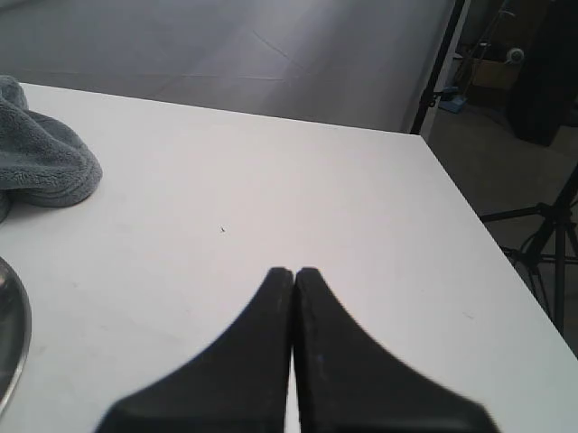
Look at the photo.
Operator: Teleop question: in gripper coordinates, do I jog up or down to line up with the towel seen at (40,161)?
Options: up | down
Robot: down
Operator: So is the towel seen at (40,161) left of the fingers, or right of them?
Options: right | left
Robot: left
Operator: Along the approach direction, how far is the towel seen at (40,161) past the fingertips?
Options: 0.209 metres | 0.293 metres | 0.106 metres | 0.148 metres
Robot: 0.293 metres
